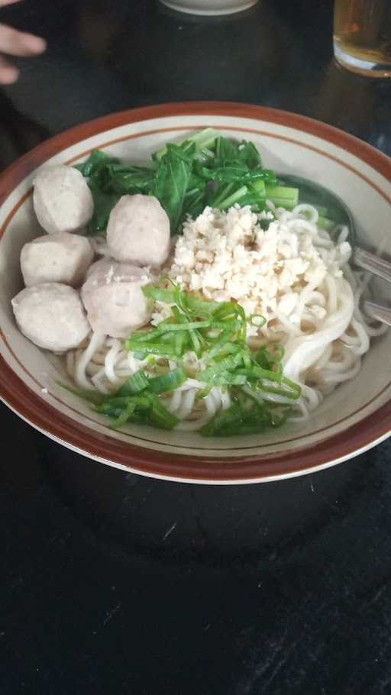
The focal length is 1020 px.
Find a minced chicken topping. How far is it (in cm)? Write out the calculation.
Pixel: (255, 263)
Endpoints: (174, 254), (340, 273)
Size in the image = √((340 - 174)² + (273 - 254)²) = 167 px
Physical size ≈ 7.9 cm
Depth = focal length × physical size / size in the image = 1020 × 7.9 / 167 = 48.3 cm
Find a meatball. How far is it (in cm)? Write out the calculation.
Pixel: (116, 298)
Endpoints: (110, 260), (121, 337)
Size in the image = √((121 - 110)² + (337 - 260)²) = 78 px
Physical size ≈ 3.5 cm
Depth = focal length × physical size / size in the image = 1020 × 3.5 / 78 = 45.8 cm
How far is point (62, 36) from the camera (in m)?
0.687
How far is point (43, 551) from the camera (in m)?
0.422
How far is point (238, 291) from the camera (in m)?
0.470
